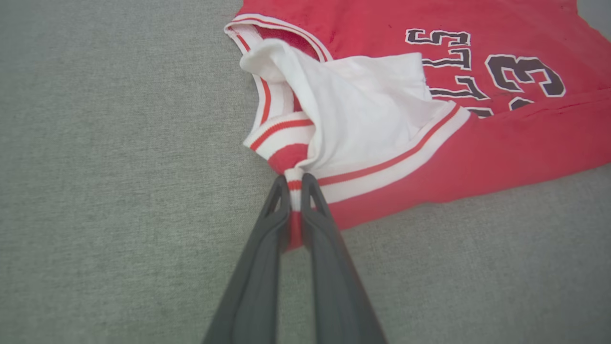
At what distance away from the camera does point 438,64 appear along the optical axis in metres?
0.203

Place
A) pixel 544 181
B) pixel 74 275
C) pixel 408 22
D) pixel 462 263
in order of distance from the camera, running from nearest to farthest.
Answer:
pixel 74 275 → pixel 462 263 → pixel 544 181 → pixel 408 22

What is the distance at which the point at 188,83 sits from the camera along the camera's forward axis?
0.570 ft

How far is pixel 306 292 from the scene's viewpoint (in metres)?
0.133

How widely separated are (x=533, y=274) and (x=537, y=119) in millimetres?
125

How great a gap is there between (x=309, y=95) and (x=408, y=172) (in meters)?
0.080

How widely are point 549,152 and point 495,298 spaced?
125 mm

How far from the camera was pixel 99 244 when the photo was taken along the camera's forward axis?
0.129m

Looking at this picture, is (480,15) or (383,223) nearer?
(383,223)

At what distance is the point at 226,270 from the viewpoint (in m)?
0.132

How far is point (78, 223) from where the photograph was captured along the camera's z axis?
131 millimetres

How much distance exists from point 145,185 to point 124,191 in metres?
0.013

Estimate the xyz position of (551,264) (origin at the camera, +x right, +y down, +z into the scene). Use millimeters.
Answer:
(173, 72, 156)

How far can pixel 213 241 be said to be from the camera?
0.445 ft

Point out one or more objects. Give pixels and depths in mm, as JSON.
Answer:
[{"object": "garment", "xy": [429, 139], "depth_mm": 154}]

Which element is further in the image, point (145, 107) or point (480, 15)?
point (480, 15)

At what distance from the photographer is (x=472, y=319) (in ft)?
0.460

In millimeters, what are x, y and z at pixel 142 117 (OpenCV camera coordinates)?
(-113, -32, 160)
